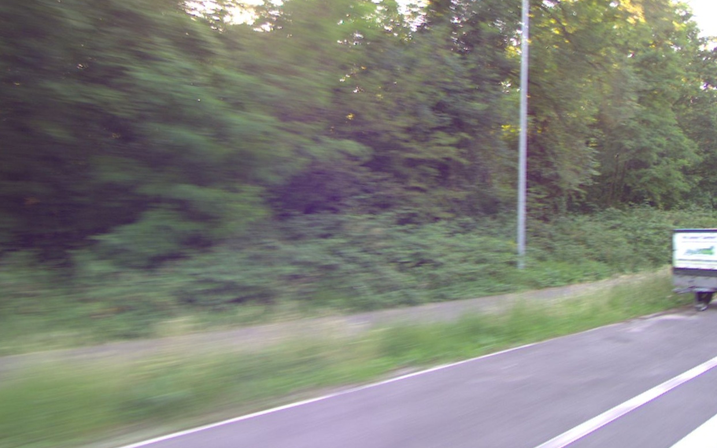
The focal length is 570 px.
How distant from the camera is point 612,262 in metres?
21.7

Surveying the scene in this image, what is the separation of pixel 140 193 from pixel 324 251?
4087mm

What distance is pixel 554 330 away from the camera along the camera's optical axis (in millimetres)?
9107

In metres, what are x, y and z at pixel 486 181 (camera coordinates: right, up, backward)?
(5.74, 1.86, -27.08)

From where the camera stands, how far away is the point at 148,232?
388 inches

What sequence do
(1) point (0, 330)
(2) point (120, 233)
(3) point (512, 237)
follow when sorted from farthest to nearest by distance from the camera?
(3) point (512, 237) → (2) point (120, 233) → (1) point (0, 330)

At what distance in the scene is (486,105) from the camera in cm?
1963

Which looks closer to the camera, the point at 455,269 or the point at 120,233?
the point at 120,233

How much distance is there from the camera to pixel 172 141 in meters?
9.20

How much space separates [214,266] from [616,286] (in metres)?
7.93

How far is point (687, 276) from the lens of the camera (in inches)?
506

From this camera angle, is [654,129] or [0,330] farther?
[654,129]

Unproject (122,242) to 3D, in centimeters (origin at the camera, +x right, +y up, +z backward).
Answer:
(-400, -30, -931)

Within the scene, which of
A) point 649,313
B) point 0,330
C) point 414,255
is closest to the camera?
point 0,330

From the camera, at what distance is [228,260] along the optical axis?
10135 mm

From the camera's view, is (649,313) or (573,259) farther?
(573,259)

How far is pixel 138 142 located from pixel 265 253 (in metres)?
4.59

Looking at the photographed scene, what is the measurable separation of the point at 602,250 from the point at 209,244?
16212mm

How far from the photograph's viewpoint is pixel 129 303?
8856 millimetres

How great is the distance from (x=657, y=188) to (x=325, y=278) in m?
32.2

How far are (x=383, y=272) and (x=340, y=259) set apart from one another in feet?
5.21

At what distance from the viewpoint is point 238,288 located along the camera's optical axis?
10.1m

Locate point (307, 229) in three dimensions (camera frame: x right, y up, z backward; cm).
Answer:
(-115, -11, -1277)
